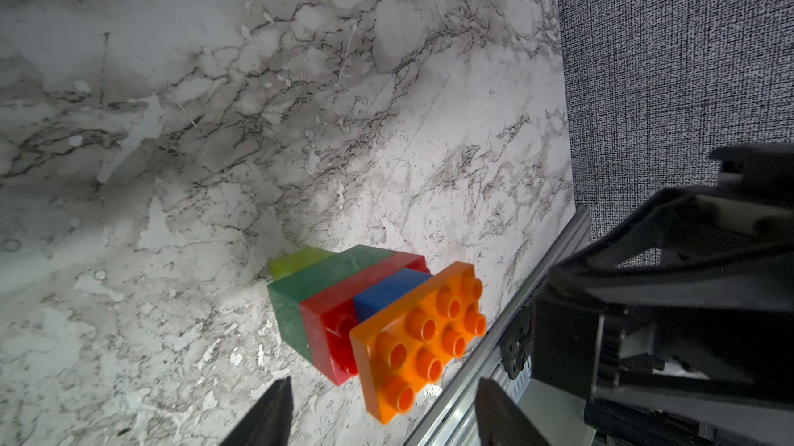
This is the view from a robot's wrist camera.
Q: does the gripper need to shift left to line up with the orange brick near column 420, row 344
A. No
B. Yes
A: A. No
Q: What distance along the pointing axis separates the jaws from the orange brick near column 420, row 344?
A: 0.017 meters.
